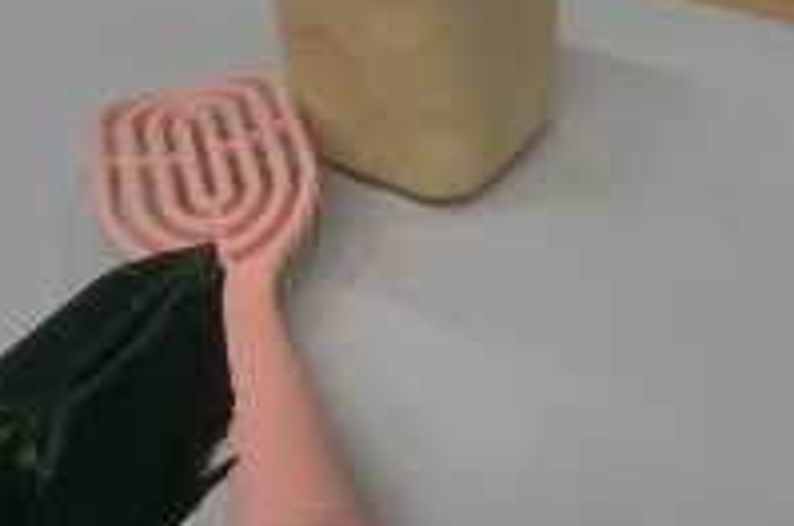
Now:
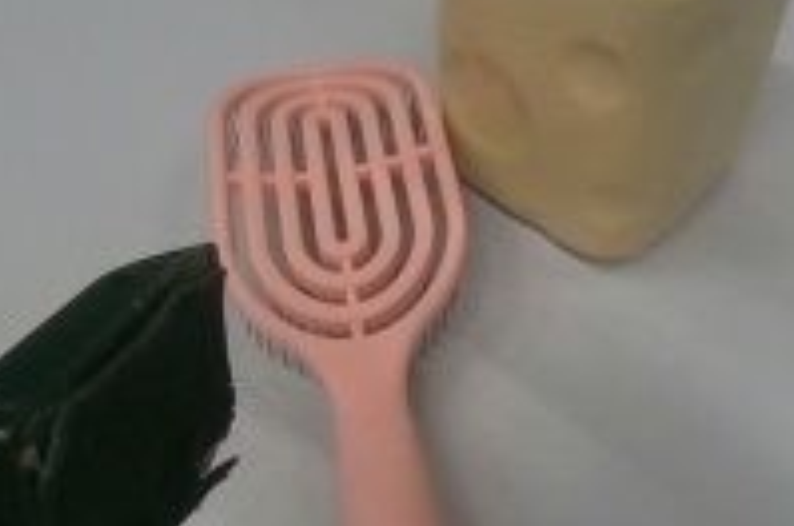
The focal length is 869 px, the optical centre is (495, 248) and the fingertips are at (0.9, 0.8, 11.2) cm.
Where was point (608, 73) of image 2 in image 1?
[406, 8]
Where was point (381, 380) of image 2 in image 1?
[251, 292]
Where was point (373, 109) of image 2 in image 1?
[234, 103]
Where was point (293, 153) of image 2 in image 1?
[166, 141]
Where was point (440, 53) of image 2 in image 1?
[286, 57]
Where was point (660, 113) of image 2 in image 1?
[454, 37]
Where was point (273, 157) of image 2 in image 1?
[149, 146]
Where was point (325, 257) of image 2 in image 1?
[197, 209]
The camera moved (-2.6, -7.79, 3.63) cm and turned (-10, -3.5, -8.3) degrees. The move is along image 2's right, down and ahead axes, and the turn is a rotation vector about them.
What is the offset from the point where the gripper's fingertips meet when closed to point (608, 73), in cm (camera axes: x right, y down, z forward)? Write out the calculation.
In image 1: (406, 8)
Lens distortion: small
Without the rotation = (406, 8) rotated by (10, 3.5, 8.3) degrees = (504, -171)
Shift in y = -171 - 73 = -244 px
Pixels from centre = -171 - 248 = -419 px
Depth = (focal length · move down - pixels from centre · move ahead) / shift = (869 · (-7.79) - (-419) · 3.63) / (-244) = (-6769.51 - (-1520.97)) / (-244) = -5248.54 / (-244) = 21.5 cm
Right of the camera = (x - centre x) · depth / focal length = (608 - 495) · 21.5 / 869 = 2.8 cm
Down from the camera = (y - centre y) · depth / focal length = (73 - 248) · 21.5 / 869 = -4.3 cm
Offset = (right, down, depth) - fingertips = (2.8, -4.3, 21.5) - (0.9, 0.8, 11.2) = (1.9, -5.1, 10.3) cm
Between the fingers? no
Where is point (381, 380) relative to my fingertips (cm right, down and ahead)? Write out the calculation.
In image 1: (251, 292)
Lens distortion: small
Without the rotation = (251, 292) rotated by (10, 3.5, 8.3) degrees = (312, 109)
Shift in y = 109 - 380 = -271 px
Pixels from centre = 109 - 248 = -139 px
Depth = (focal length · move down - pixels from centre · move ahead) / shift = (869 · (-7.79) - (-139) · 3.63) / (-271) = (-6769.51 - (-504.57)) / (-271) = -6264.94 / (-271) = 23.1 cm
Right of the camera = (x - centre x) · depth / focal length = (381 - 495) · 23.1 / 869 = -3.0 cm
Down from the camera = (y - centre y) · depth / focal length = (380 - 248) · 23.1 / 869 = 3.5 cm
Offset = (right, down, depth) - fingertips = (-3.0, 3.5, 23.1) - (0.9, 0.8, 11.2) = (-3.9, 2.7, 11.9) cm
Between the fingers? no
